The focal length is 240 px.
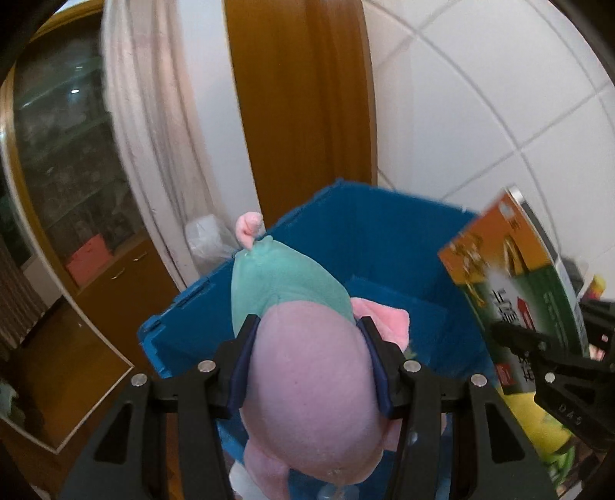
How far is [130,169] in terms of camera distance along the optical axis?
0.811 m

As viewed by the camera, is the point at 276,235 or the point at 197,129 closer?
the point at 276,235

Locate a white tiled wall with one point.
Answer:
(480, 115)

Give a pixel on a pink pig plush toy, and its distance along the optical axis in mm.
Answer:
(307,380), 74 mm

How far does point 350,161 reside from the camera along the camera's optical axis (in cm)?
62.2

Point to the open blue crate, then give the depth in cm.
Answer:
(384, 246), 61.9 cm

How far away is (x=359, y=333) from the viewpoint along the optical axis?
0.100 meters

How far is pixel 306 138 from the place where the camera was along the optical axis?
0.613m

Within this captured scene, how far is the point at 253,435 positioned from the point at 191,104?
4.575 feet

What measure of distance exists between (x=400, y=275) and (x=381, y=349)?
1.946 ft

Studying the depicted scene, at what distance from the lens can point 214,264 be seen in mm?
1188

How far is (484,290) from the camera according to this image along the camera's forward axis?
0.450ft

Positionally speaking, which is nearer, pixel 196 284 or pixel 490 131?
pixel 196 284

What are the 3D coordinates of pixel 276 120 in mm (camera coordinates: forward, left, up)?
(621, 91, 421)

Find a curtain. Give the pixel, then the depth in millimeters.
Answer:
[153, 134], 814 millimeters

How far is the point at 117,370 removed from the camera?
1210 mm

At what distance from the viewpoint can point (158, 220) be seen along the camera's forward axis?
99.2 centimetres

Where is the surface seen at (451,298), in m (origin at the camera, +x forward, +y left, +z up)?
(0.554, -0.397, -0.103)

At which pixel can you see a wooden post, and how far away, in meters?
(300, 96), 0.536 meters

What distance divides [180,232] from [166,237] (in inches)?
3.27

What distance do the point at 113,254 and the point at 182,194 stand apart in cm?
55.3
